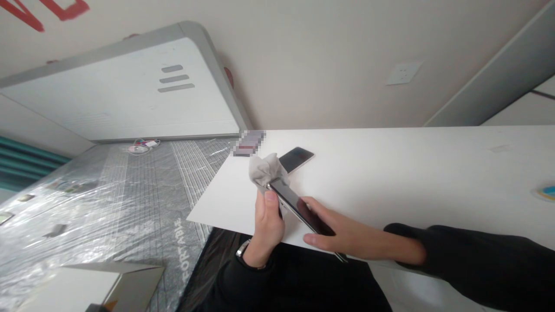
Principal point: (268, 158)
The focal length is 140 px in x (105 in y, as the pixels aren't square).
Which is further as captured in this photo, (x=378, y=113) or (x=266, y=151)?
(x=378, y=113)

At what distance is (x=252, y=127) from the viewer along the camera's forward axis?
2.874 feet

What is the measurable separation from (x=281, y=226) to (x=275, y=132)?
0.419m

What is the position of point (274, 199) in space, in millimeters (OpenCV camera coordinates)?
(8, 75, 189)

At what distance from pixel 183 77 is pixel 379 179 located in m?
0.865

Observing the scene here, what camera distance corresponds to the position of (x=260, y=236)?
0.651ft

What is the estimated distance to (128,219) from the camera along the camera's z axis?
58.3cm

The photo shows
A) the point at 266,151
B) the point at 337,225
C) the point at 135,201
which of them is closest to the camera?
the point at 337,225

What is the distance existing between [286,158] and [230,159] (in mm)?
182

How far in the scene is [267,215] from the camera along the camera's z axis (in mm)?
190

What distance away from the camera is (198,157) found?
31.50 inches

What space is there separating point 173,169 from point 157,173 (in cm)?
9.5

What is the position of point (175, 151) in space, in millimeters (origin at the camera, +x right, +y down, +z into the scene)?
(-607, -54, 893)

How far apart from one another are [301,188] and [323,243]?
0.175 metres

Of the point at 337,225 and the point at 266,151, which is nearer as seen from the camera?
the point at 337,225

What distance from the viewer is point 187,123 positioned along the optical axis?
2.751ft

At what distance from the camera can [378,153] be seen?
0.395 m

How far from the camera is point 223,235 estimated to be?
1.612 ft

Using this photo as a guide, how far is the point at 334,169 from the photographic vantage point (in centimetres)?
36.7

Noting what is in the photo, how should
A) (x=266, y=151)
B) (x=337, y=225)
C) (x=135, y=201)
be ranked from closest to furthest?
1. (x=337, y=225)
2. (x=266, y=151)
3. (x=135, y=201)

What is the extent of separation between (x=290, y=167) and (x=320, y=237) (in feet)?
0.764

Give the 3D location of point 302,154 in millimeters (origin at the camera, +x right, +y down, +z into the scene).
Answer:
(99, -14, 405)
